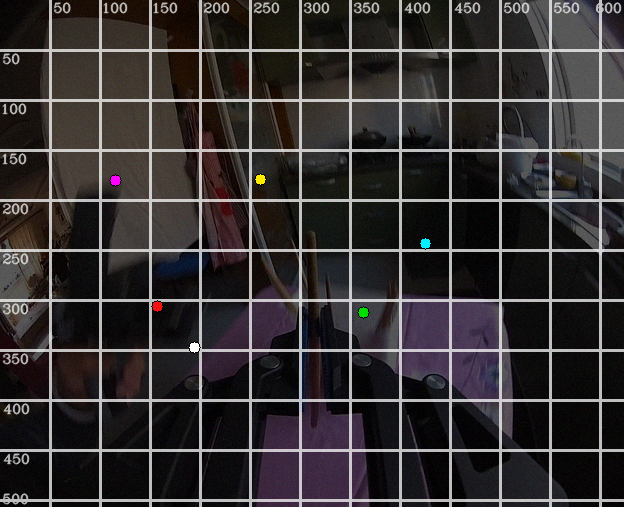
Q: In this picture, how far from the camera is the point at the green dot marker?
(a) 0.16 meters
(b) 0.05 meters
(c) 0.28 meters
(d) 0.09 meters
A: c
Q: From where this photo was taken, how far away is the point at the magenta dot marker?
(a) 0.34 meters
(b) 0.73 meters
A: b
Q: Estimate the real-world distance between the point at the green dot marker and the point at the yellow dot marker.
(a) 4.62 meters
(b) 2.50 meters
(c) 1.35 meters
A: c
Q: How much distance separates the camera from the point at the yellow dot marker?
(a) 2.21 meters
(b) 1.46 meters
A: b
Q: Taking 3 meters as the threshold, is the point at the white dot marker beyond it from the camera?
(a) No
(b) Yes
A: a
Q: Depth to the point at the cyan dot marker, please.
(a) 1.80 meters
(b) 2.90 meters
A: a
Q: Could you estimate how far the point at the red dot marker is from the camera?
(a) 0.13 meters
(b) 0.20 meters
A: a
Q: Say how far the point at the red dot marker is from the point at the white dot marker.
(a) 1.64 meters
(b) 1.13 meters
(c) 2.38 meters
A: a
